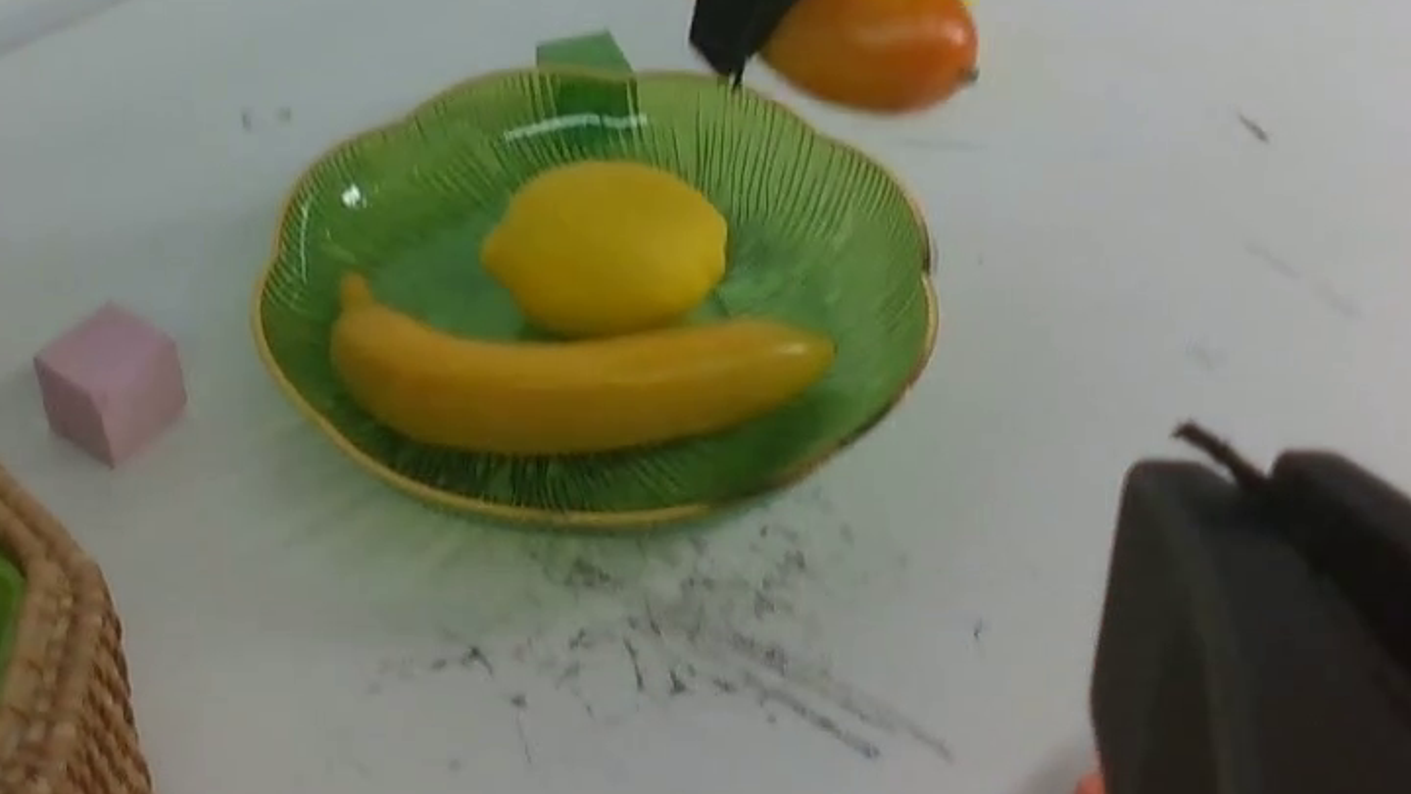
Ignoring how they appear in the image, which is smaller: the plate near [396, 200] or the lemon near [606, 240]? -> the lemon
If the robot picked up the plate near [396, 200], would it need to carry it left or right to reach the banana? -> right
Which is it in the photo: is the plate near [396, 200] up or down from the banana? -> up
